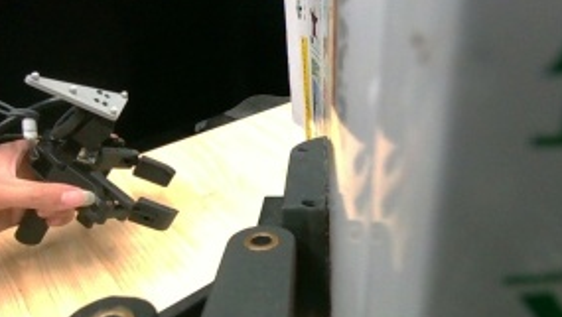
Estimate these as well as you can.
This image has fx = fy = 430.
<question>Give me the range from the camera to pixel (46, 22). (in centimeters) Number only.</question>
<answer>123.4</answer>
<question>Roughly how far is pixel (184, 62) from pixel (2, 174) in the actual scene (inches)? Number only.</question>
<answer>49.4</answer>
